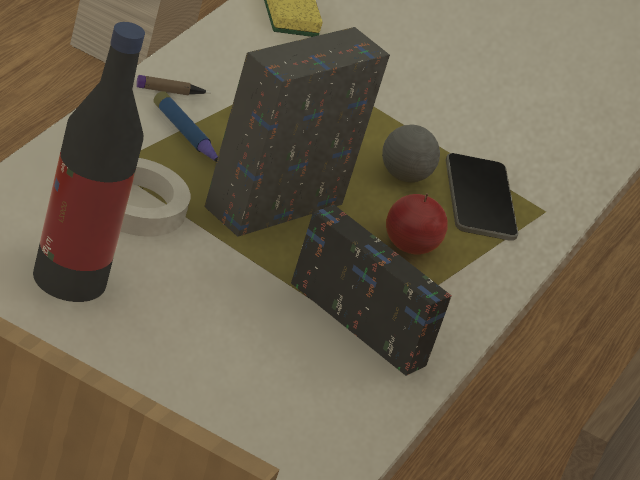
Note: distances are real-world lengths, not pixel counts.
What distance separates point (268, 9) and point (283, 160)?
0.49 m

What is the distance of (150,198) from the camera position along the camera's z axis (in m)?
2.46

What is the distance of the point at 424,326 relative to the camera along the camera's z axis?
89.71 inches

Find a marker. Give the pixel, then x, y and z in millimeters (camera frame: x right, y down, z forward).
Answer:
(185, 124), at (-153, -131, 2562)

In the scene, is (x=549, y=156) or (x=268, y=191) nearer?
(x=268, y=191)

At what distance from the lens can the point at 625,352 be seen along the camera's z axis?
3569 mm

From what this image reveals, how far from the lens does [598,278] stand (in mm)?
3720

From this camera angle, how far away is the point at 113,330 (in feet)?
7.40

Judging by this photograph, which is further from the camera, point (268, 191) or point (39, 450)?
point (268, 191)

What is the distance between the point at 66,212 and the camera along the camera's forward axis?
2.22 metres

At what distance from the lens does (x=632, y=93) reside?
292.7 cm

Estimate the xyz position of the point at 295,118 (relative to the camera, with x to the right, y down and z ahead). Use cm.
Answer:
(-2.6, -12.8, 237.9)

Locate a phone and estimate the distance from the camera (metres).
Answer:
(481, 197), 2.613 metres

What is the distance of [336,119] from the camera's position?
2432 mm

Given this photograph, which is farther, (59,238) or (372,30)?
(372,30)

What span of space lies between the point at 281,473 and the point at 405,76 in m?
0.81

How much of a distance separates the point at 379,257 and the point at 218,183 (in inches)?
9.13

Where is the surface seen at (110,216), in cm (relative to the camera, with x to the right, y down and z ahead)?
(-20.7, -2.3, 222.3)

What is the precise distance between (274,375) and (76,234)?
0.798 feet
